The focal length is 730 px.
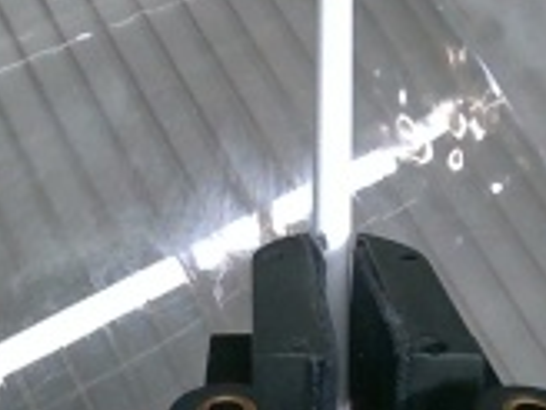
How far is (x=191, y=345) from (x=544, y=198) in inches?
3.56

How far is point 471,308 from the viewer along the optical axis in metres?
0.162

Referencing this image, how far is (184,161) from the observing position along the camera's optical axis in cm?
17.0

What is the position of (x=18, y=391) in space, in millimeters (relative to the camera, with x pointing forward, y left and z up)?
(149, 53, -39)

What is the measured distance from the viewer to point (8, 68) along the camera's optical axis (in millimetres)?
175

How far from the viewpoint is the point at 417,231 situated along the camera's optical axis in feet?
0.552

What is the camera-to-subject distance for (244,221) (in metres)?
0.166

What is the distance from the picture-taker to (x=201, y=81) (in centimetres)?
17.8

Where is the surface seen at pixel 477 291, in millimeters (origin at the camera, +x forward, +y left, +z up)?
(164, -47, -20)

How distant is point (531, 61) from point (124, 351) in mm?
115

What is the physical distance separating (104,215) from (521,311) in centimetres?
9.7

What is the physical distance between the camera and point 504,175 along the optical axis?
0.574 ft

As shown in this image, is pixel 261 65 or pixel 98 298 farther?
pixel 261 65

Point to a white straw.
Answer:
(331,51)

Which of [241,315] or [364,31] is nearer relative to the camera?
[241,315]

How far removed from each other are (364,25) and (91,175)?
0.078 m

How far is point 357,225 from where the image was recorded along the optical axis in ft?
0.552
